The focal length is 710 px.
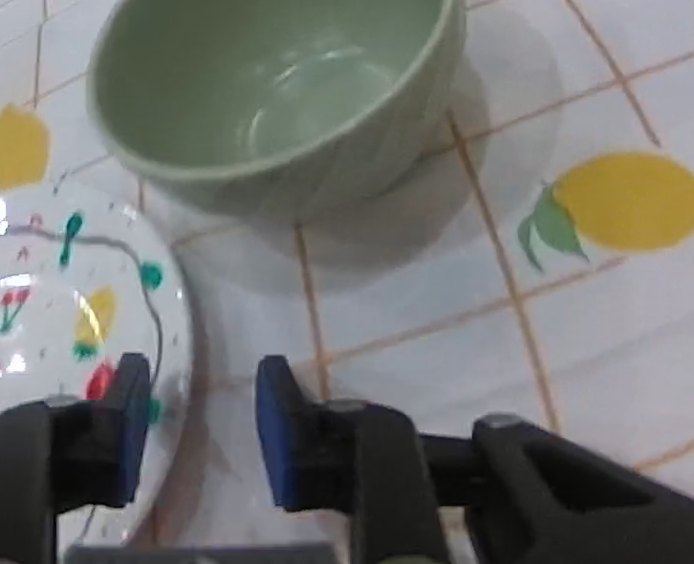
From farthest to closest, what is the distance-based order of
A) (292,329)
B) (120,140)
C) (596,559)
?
(292,329)
(120,140)
(596,559)

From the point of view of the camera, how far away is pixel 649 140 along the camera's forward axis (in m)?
0.174

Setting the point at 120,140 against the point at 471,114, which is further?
the point at 471,114

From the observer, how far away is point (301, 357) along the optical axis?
181 millimetres

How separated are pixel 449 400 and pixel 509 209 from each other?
51 mm

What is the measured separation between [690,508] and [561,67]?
15.0 centimetres

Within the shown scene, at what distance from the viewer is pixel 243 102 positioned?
205 mm

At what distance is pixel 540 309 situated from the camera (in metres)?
0.167

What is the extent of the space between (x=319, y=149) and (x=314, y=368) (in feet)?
0.201

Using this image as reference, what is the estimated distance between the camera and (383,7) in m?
0.188

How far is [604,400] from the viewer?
0.153 meters

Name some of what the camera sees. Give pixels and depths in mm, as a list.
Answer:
- lemon tablecloth (690, 35): 182 mm
- green bowl (279, 64): 207 mm

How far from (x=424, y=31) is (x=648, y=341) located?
95mm

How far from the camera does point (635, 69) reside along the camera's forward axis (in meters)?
0.184

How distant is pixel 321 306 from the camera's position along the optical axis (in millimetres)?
185

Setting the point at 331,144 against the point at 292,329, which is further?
the point at 292,329

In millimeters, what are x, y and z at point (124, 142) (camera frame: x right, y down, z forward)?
(-53, -33, 163)

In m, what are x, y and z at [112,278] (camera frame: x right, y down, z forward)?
(-0.062, 0.000, 0.182)
